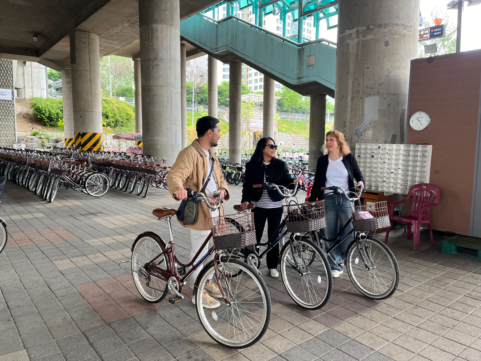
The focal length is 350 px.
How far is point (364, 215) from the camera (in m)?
3.574
